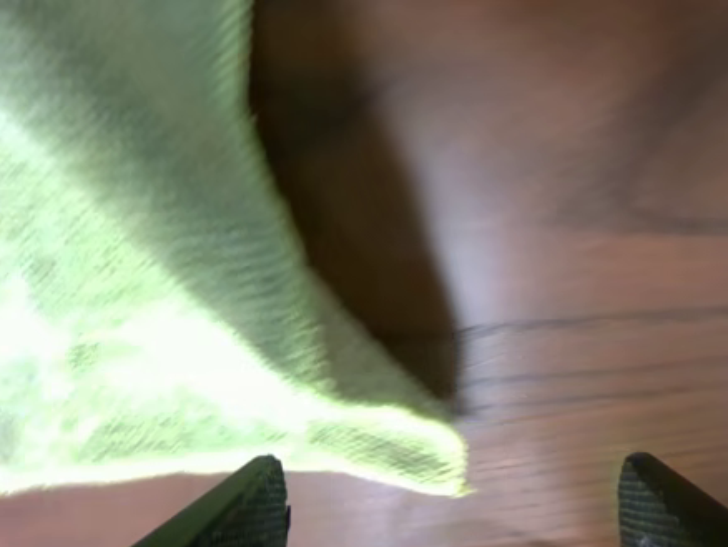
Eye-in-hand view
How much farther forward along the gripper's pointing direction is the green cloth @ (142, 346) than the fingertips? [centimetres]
4.8
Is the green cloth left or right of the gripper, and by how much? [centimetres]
left by 7.8
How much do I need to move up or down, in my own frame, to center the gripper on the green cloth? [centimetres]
up by 0.2
